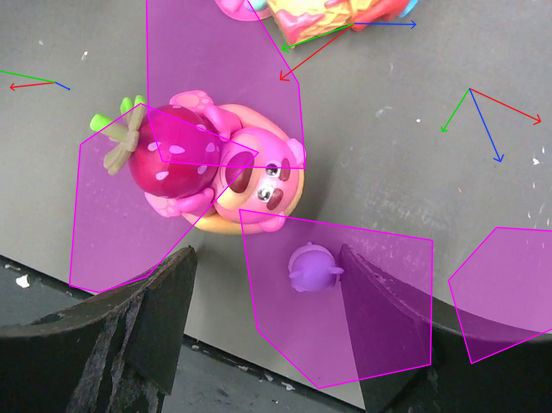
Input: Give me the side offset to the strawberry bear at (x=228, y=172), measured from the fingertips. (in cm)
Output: left 1.2 cm
